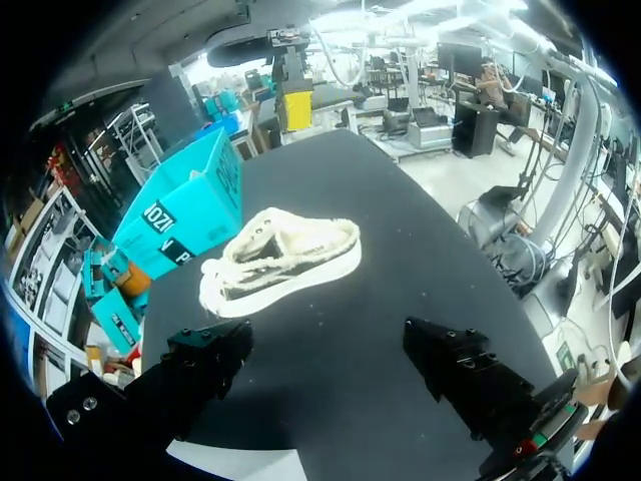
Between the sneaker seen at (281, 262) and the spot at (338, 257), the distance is 8.4 centimeters.
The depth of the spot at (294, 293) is 30.7 centimeters.
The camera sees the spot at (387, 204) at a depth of 38.4 centimeters.
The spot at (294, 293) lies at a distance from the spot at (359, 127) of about 260.9 centimeters.
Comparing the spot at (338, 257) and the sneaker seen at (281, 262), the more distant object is the spot at (338, 257).
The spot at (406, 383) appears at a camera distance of 19.8 centimeters.
